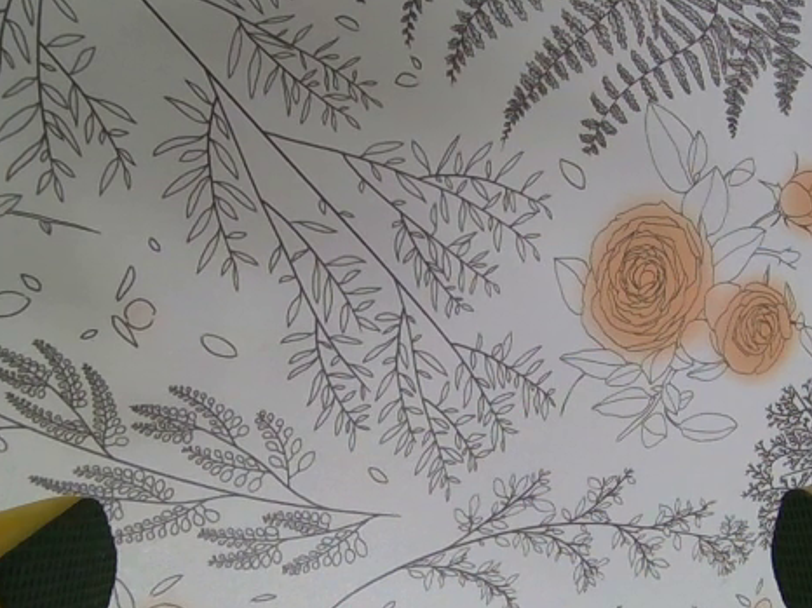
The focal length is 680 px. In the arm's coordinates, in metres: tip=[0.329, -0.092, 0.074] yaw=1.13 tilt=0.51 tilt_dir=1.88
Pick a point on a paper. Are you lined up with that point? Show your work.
Paper: pixel (431, 230)
Spot straight below the gripper: (333, 402)
Error right in the image ~ 0.023 m
Error up in the image ~ 0.037 m
Image right, in the arm's axes = (cos(yaw), sin(yaw)) = (cos(1.13), sin(1.13)) = (0.427, 0.904)
Image up, in the arm's axes = (-sin(yaw), cos(yaw)) = (-0.904, 0.427)
Move = error right * image right + error up * image up = 0.023 * (0.427, 0.904) + 0.037 * (-0.904, 0.427) = (-0.024, 0.037) m
Goal = tip + move = (0.329, -0.092) + (-0.024, 0.037) = (0.305, -0.055) m
Distance to move = sqrt((-0.024)**2 + 0.037**2) = 0.044 m
Lined up (within 0.02 m)? 0.044 >= 0.02, so no
